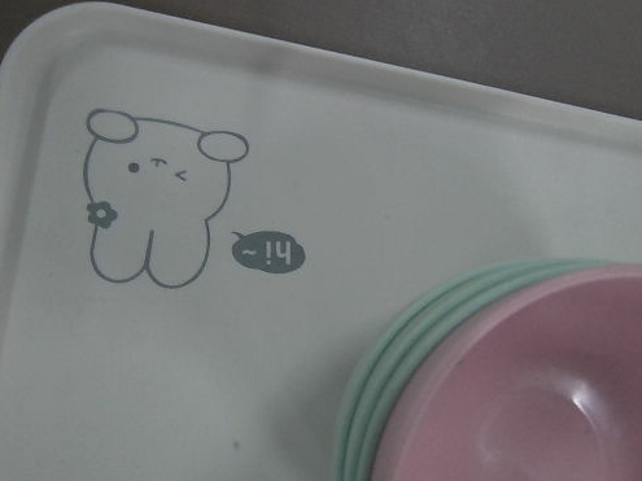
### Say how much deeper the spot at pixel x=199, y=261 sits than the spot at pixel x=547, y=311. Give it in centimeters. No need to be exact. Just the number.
4

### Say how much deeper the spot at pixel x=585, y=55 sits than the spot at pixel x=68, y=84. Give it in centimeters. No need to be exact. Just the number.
5

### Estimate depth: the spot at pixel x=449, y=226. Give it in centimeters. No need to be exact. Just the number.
25

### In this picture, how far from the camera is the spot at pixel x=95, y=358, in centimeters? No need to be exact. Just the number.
22

